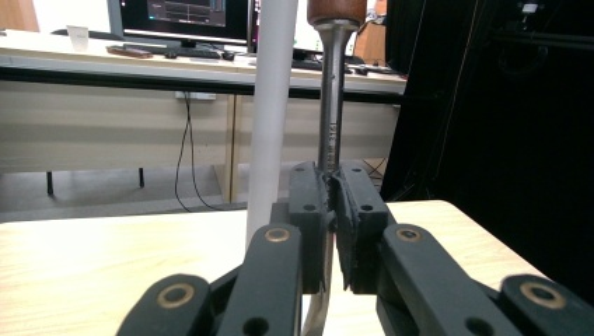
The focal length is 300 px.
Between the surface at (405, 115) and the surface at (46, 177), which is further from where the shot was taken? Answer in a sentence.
Of the two, the surface at (46, 177) and the surface at (405, 115), the farther is the surface at (46, 177).
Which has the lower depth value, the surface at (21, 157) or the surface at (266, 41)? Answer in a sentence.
In the depth comparison of the surface at (21, 157) and the surface at (266, 41), the closer one is the surface at (266, 41).
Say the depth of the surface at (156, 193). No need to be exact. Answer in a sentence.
The surface at (156, 193) appears at a camera distance of 1.7 m.
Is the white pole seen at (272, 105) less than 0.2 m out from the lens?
yes
